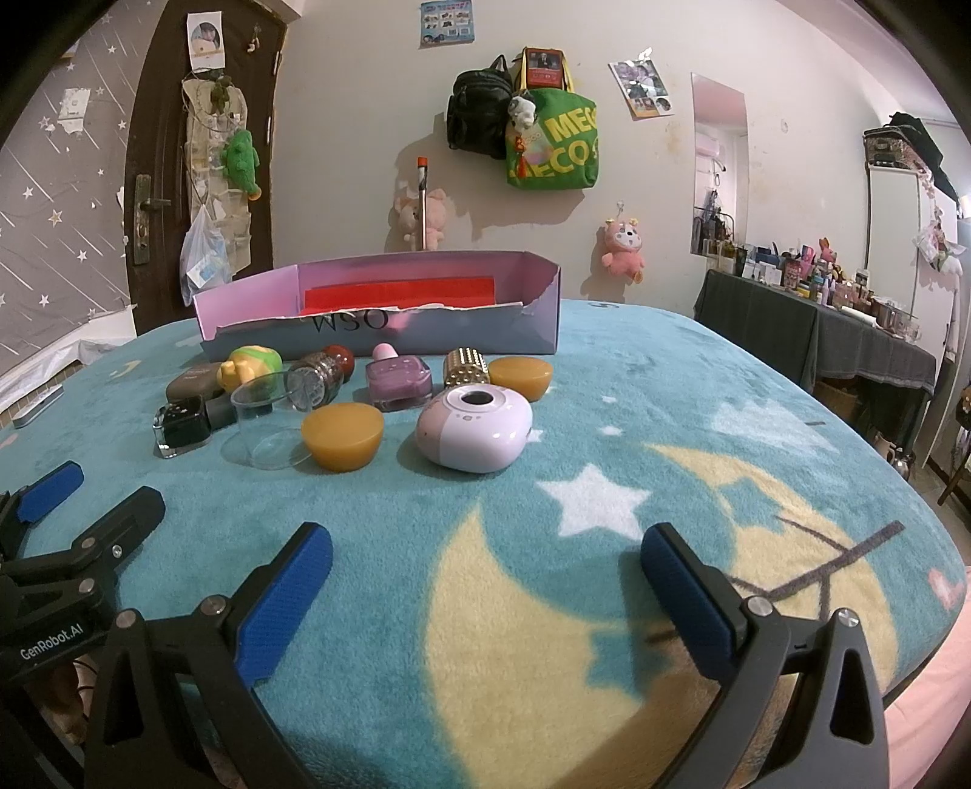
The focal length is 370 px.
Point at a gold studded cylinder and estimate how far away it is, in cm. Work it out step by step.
Position in the image: (466, 368)
Opposite edges: (444, 369), (485, 364)
Apparent size = sqrt((485 - 444)**2 + (369 - 364)**2) = 41 px
Real size ~ 2.3 cm
Distance from the camera = focal length * real size / apparent size = 370 * 2.3 / 41 = 20.8 cm
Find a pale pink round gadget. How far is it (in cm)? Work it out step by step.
Position in the image: (475, 428)
Opposite edges: (421, 413), (527, 441)
Apparent size = sqrt((527 - 421)**2 + (441 - 413)**2) = 110 px
Real size ~ 4.5 cm
Distance from the camera = focal length * real size / apparent size = 370 * 4.5 / 110 = 15.1 cm
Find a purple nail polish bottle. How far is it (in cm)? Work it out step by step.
Position in the image: (399, 380)
Opposite edges: (366, 380), (430, 372)
Apparent size = sqrt((430 - 366)**2 + (380 - 372)**2) = 64 px
Real size ~ 3.6 cm
Distance from the camera = focal length * real size / apparent size = 370 * 3.6 / 64 = 20.8 cm
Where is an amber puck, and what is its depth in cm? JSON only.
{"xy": [341, 436], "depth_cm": 14.6}
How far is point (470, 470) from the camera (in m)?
0.145
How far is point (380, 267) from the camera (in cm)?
44.3
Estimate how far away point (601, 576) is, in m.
0.103
